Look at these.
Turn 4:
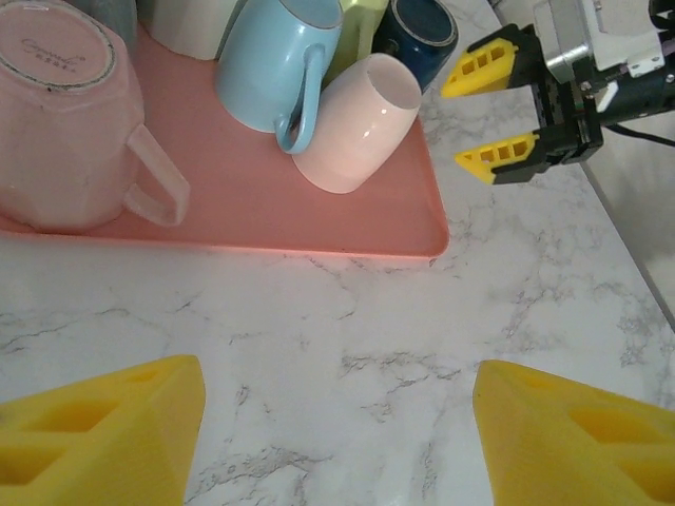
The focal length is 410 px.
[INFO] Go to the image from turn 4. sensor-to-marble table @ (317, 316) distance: 32.4 centimetres.
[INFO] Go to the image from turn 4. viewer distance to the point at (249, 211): 32.4 centimetres.
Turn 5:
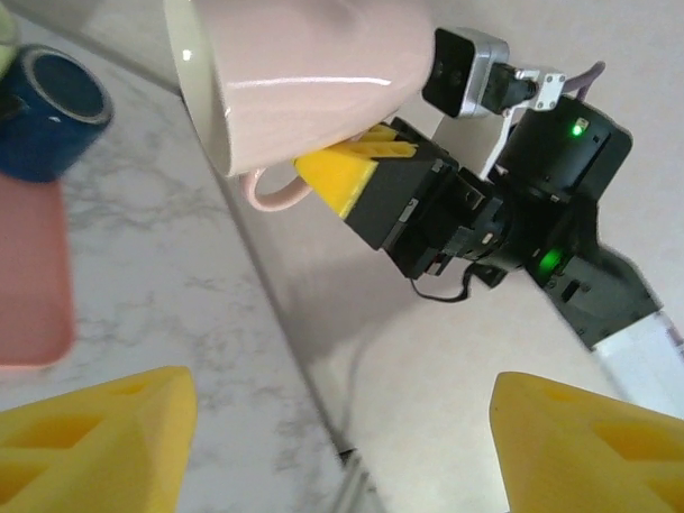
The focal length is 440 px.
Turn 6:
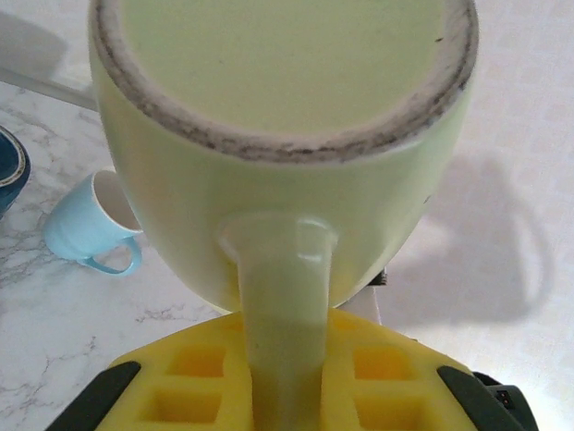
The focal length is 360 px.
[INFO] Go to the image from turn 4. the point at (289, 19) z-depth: 27.6 centimetres.
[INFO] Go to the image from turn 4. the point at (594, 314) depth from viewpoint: 52.5 centimetres.
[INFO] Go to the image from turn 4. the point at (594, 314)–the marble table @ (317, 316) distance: 40.1 centimetres.
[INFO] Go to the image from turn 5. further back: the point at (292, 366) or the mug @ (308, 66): The point at (292, 366).
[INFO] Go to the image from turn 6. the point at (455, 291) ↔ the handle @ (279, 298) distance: 60.2 centimetres.
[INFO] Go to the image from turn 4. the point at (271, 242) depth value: 32.4 centimetres.
